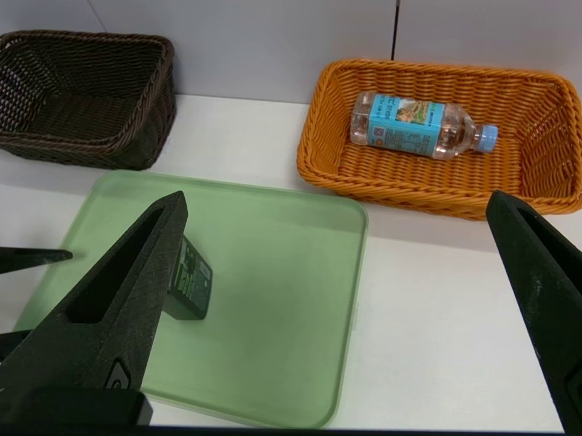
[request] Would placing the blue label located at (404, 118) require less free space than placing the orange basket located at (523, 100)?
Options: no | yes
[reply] yes
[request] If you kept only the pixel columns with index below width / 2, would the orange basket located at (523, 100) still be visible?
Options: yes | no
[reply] no
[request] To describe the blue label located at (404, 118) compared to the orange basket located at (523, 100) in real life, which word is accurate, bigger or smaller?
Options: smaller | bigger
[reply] smaller
